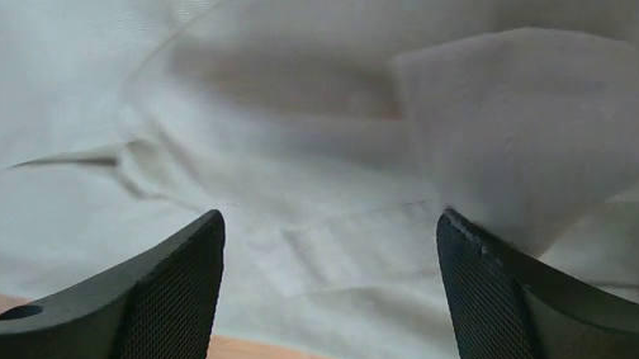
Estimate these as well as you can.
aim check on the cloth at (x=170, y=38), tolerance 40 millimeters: no
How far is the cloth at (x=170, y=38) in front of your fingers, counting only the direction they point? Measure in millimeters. 75 millimeters
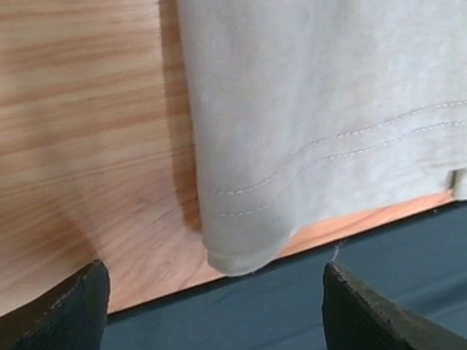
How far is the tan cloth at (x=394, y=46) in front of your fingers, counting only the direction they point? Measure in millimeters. 52 millimeters
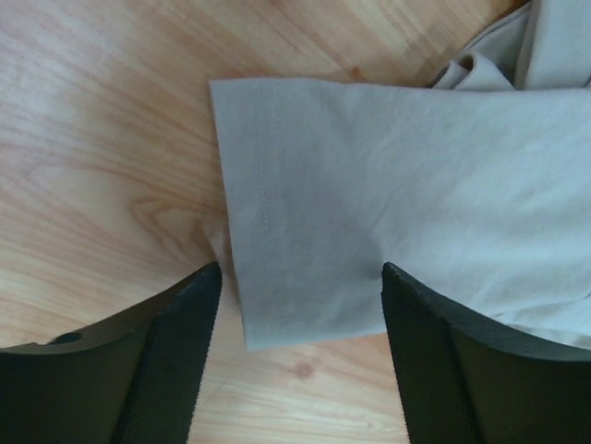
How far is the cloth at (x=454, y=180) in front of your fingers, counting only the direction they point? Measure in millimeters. 20 millimeters
